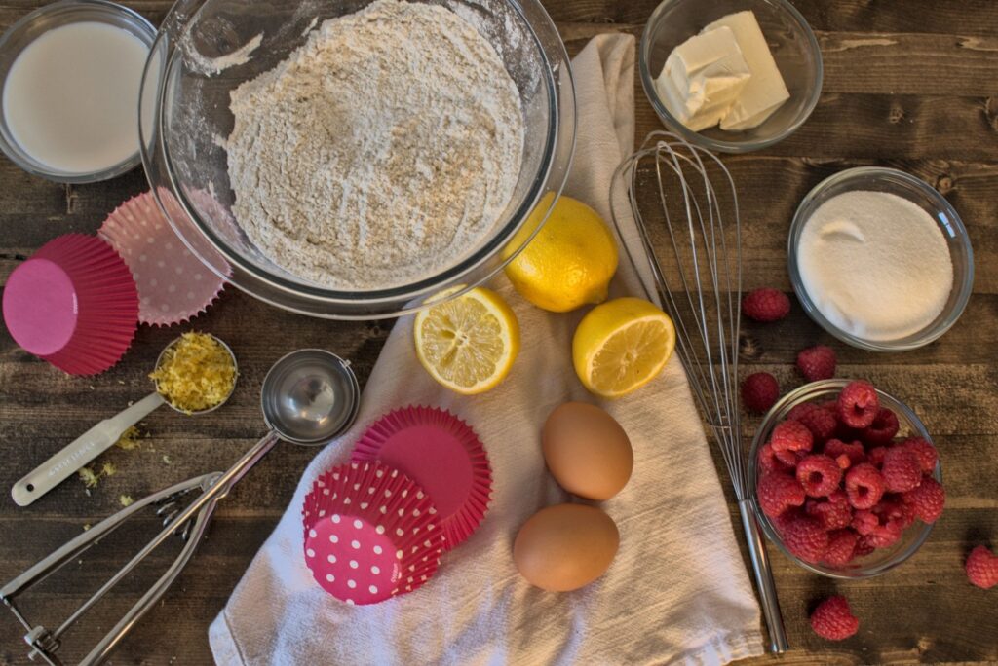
In reality, the clear glass bowl at pixel column 905, row 428 is 10.6 cm wide.
Of the two objects, the metal whisk at pixel column 698, row 299 and the metal measuring spoon at pixel column 97, row 441, the larger is the metal whisk.
The real width of the glass bowl of raspberries at pixel column 844, row 479 is roughly 9.9 cm.
A grasp on the glass bowl of sugar at pixel column 879, row 260 requires a jaw opening of about 10.5 cm.
Relative to the camera, the metal whisk at pixel column 698, row 299 sits at a depth of 57.3 cm.
The distance between the lens and the glass bowl of sugar at pixel column 879, row 260 is 55.8 cm.
By my estimate, the metal measuring spoon at pixel column 97, row 441 is 53.4 cm from the camera.
